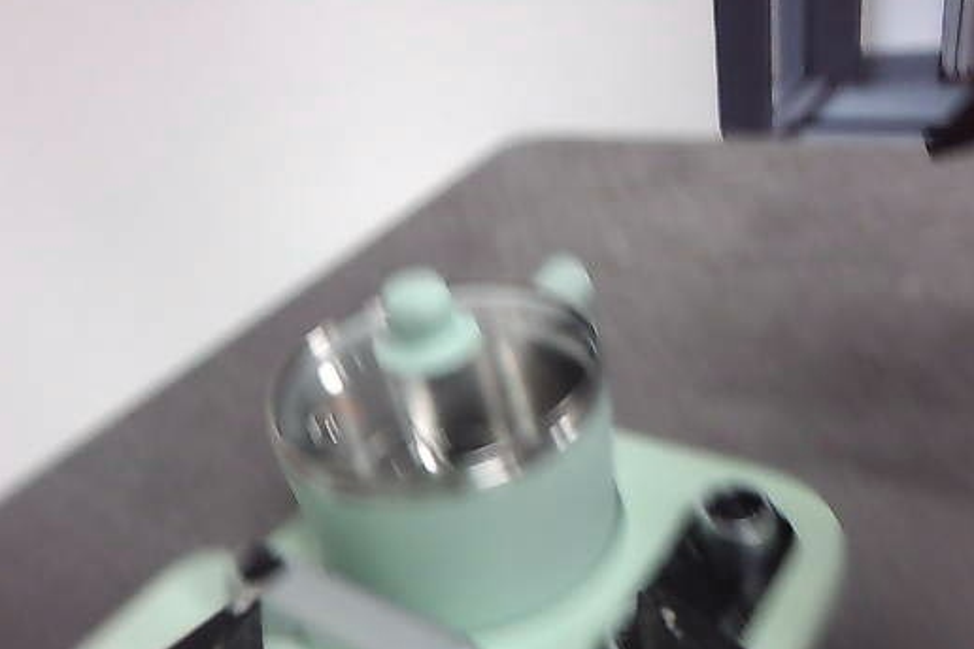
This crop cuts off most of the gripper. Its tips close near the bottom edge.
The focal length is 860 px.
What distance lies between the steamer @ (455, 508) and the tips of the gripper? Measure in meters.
0.215 m
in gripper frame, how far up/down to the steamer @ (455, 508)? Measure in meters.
0.082 m down
